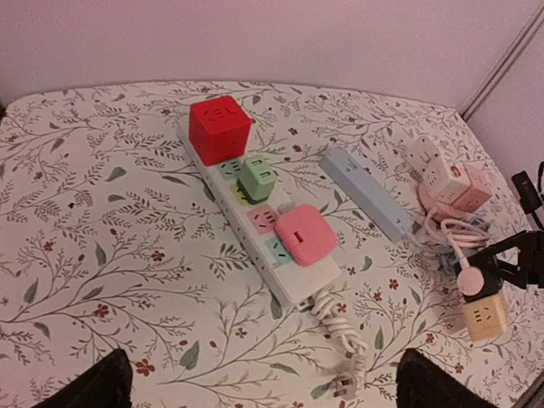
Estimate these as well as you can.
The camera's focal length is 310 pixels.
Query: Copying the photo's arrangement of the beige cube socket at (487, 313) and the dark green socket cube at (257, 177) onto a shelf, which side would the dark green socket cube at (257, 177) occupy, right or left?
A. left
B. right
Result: A.
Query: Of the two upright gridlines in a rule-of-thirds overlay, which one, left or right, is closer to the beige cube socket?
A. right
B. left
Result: A.
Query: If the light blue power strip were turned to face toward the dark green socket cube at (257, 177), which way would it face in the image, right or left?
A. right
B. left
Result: B.
